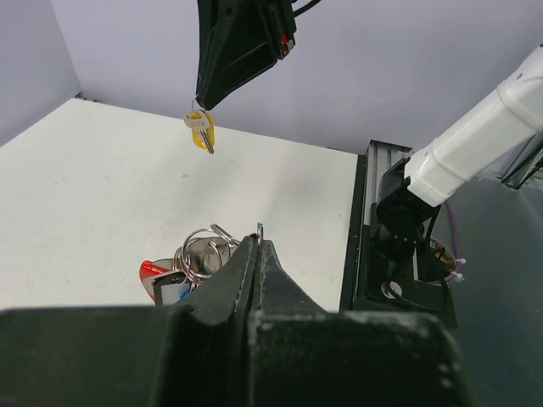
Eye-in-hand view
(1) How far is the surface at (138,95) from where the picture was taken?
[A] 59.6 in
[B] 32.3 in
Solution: B
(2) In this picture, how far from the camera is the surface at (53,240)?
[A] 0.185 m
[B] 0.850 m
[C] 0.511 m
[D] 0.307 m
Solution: C
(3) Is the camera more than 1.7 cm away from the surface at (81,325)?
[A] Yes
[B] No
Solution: A
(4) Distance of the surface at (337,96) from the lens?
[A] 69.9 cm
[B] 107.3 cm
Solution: A
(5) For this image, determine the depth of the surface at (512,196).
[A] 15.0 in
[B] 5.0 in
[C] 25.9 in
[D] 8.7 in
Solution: C
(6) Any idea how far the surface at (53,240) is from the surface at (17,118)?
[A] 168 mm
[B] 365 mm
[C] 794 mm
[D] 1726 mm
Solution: B
